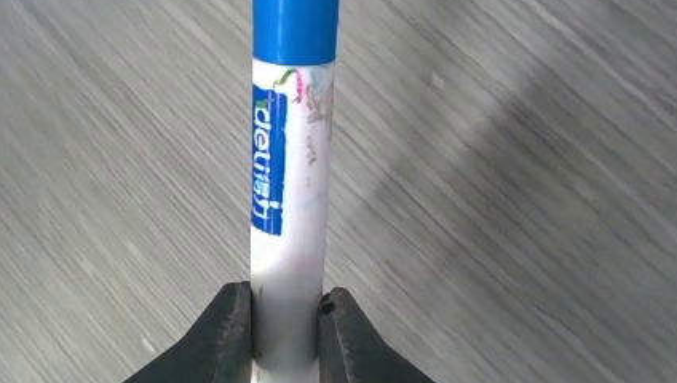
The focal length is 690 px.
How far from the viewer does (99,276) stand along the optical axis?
0.761 feet

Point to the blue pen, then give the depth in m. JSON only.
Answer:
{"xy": [285, 192], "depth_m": 0.126}

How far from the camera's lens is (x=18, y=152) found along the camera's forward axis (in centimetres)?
23.8

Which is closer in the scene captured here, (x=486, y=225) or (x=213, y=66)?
(x=486, y=225)

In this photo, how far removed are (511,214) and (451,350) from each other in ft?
0.133

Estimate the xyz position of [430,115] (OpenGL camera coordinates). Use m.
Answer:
(0.023, 0.019, -0.176)

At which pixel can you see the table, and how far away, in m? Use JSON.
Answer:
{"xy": [666, 146], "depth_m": 0.156}

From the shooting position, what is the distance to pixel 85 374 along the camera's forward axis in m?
0.243

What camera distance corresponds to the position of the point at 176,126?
208mm

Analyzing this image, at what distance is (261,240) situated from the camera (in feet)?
0.432

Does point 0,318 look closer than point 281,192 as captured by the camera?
No

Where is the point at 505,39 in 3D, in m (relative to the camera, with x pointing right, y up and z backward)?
(0.039, 0.036, -0.166)

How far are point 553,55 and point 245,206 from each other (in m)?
0.094

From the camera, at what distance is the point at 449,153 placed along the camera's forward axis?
176 mm

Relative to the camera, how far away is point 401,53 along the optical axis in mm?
177

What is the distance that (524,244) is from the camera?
0.172 meters

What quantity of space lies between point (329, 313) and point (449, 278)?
67mm

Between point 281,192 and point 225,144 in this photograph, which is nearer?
point 281,192

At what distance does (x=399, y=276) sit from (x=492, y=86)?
55mm
